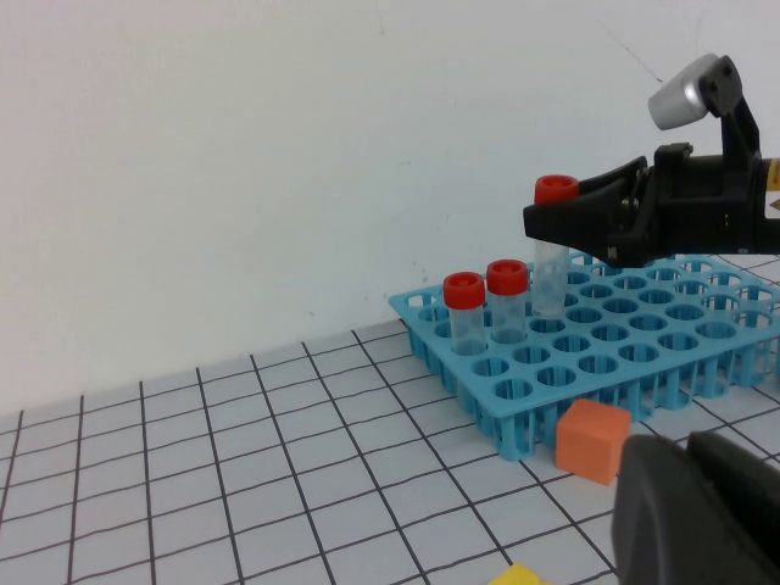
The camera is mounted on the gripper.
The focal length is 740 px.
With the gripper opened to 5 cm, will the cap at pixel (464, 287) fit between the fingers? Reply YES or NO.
YES.
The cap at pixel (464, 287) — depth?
20.3 in.
